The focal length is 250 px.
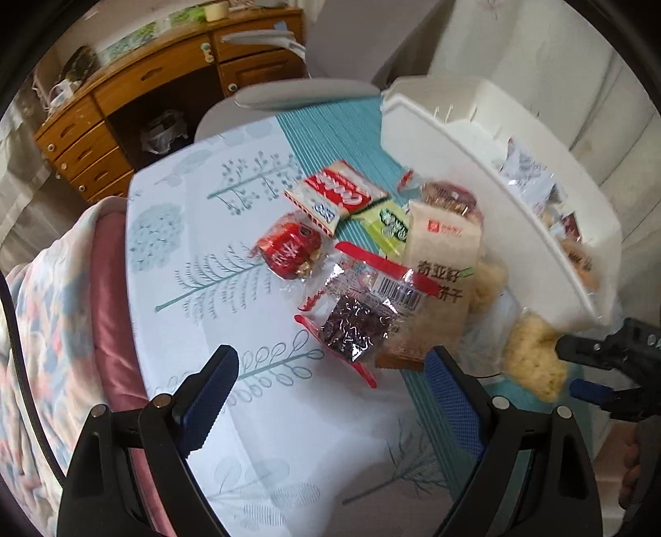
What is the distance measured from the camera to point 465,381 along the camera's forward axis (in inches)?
3.11

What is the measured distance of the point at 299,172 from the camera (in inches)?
10.01

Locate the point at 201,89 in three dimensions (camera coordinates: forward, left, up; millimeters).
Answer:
(936, 677, 1013)

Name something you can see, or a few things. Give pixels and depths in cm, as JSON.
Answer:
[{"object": "tablecloth", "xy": [186, 215], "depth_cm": 23.1}]

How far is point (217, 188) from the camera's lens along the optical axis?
24.4 centimetres

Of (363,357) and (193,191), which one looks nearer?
(363,357)

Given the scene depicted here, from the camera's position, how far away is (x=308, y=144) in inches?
10.71

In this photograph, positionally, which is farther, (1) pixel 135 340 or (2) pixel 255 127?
(2) pixel 255 127

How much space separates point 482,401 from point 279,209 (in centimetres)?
22.4

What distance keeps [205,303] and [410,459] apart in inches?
8.46

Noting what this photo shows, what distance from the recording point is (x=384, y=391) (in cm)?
18.1

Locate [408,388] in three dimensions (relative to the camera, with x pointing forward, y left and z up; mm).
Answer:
(182, -63, -85)

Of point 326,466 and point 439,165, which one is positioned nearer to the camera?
point 326,466

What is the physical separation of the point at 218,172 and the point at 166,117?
1.279 meters

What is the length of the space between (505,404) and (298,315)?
0.520ft

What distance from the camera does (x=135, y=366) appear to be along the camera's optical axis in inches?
13.40

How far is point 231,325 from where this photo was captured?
0.637 ft

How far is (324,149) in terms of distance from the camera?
0.884ft
